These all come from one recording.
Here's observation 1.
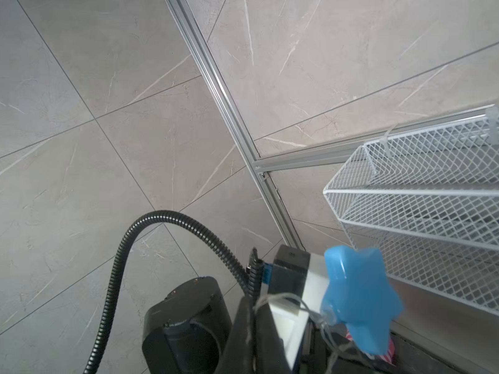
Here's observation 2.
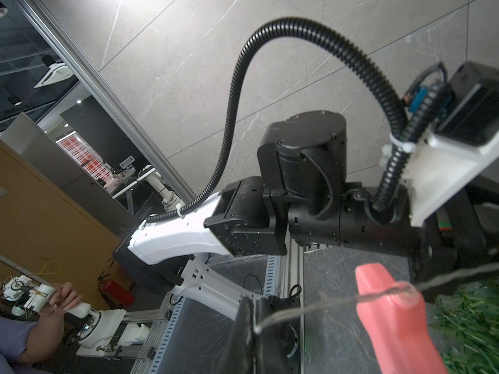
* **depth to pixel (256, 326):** 7.3 cm
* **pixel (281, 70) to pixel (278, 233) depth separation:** 24.7 cm
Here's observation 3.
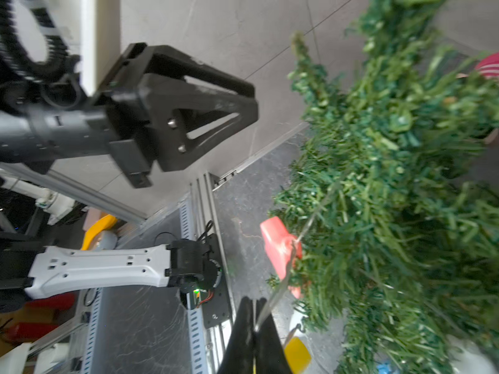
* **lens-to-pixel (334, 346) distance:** 34.5 cm
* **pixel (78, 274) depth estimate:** 35.3 cm
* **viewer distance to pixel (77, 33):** 12.1 cm
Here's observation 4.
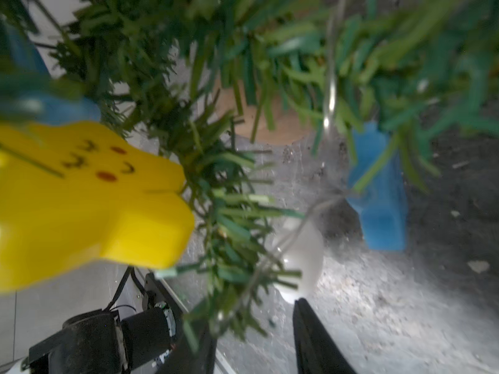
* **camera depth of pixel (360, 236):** 15.0 cm
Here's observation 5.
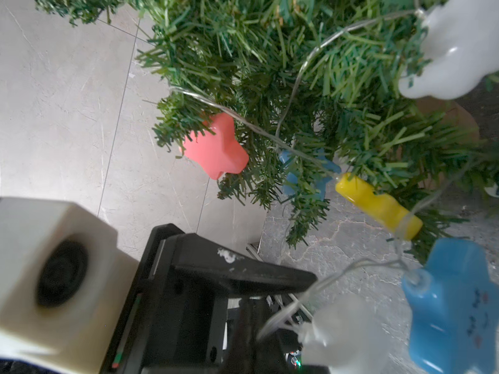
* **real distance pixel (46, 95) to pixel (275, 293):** 63.5 cm
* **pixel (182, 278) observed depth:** 11.4 cm
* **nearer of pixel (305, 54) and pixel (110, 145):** pixel (305, 54)
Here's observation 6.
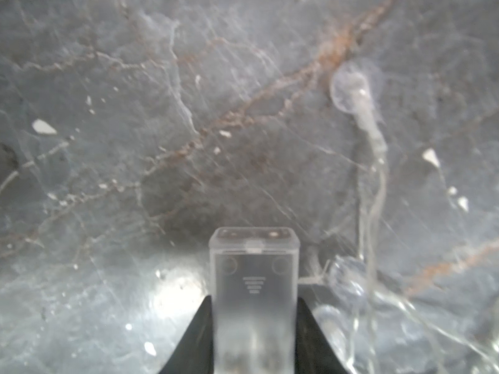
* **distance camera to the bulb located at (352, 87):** 8.1 cm
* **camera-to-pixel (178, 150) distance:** 8.8 cm
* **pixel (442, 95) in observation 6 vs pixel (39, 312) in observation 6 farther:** pixel (39, 312) in observation 6
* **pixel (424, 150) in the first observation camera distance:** 23.5 cm
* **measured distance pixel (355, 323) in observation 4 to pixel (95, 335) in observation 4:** 29.6 cm
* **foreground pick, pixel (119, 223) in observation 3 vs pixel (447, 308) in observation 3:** pixel (447, 308) in observation 3
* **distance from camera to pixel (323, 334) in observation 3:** 35.9 cm
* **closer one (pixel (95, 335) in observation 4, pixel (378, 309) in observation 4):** pixel (378, 309) in observation 4
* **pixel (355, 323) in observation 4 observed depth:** 15.0 cm
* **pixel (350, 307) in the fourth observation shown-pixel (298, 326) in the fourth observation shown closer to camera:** pixel (298, 326) in the fourth observation shown
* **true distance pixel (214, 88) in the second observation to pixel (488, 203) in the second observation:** 49.3 cm
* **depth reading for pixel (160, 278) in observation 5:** 11.2 cm
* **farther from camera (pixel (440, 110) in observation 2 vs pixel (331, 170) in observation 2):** pixel (331, 170) in observation 2
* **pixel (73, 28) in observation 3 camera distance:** 11.9 cm
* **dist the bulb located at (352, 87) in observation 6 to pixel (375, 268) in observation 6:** 7.4 cm
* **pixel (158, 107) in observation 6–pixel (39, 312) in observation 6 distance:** 10.9 cm
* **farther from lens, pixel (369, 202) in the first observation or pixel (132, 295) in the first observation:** pixel (132, 295) in the first observation
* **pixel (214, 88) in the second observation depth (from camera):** 50.0 cm
